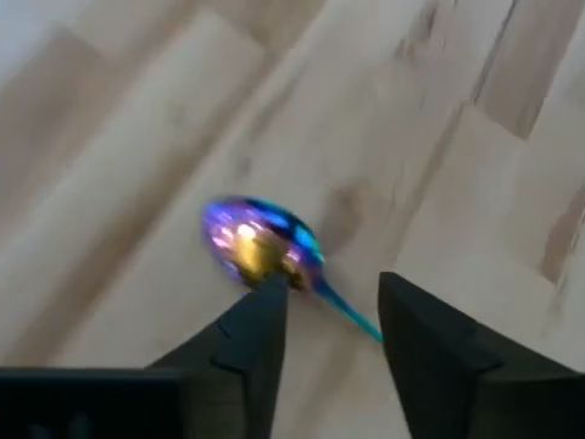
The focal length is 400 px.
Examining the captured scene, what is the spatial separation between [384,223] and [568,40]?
172 millimetres

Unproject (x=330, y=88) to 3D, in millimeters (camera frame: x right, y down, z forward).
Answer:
(19, -63, 190)

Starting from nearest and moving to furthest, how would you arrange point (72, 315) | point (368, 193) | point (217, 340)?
point (217, 340)
point (72, 315)
point (368, 193)

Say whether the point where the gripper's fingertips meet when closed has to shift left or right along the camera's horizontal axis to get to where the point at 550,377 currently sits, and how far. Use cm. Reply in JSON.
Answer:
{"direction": "right", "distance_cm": 1.7}

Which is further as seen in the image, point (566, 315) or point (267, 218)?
point (566, 315)

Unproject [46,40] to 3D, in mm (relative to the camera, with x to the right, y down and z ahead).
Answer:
(-104, -76, 169)

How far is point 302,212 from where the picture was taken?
17.3cm

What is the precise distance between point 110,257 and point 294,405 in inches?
3.60

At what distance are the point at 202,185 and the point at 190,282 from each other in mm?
40

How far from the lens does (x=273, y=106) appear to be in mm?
182

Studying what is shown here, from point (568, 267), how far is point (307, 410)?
0.482ft

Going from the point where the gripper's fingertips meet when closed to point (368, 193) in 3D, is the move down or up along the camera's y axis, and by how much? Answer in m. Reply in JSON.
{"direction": "up", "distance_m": 0.032}

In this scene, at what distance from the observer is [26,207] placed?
15.2 centimetres

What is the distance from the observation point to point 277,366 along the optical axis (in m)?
0.086

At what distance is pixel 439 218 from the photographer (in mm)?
185

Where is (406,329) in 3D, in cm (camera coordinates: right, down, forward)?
(2.4, 2.3, 8.3)

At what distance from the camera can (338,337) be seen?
0.162m

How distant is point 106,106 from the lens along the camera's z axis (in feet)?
0.549

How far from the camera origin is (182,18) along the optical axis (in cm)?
18.4

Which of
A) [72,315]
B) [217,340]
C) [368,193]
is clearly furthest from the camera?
[368,193]

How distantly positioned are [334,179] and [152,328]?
98 mm

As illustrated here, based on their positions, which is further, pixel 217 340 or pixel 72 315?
pixel 72 315

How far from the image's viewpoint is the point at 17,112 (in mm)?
160

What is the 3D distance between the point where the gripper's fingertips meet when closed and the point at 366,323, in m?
0.062

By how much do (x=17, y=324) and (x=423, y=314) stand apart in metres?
0.141

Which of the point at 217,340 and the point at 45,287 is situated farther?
the point at 45,287

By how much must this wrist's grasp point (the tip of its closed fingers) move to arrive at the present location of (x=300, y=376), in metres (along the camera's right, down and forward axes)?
(-0.010, 0.042, 0.047)
